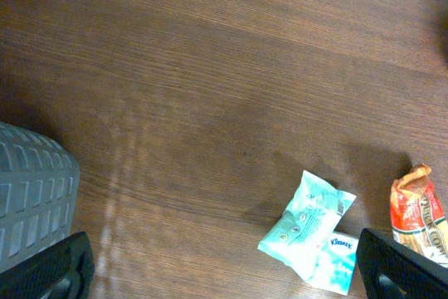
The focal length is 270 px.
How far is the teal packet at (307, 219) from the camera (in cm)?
35.1
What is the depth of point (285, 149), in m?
0.383
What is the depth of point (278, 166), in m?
0.381
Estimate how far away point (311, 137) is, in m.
0.386
